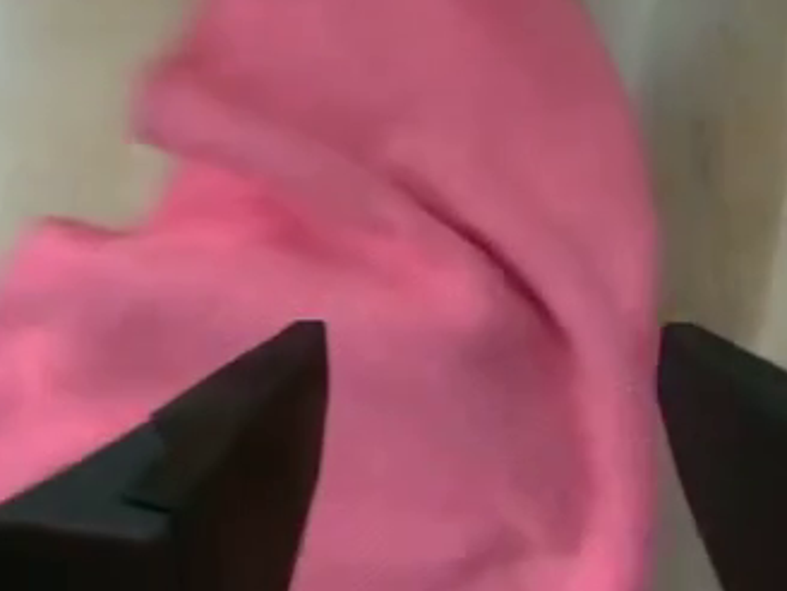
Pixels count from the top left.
[INFO] forward TCP travel left to the pink cloth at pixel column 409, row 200: 4.4 in
[INFO] left/right shift for the pink cloth: 0.7 in to the left
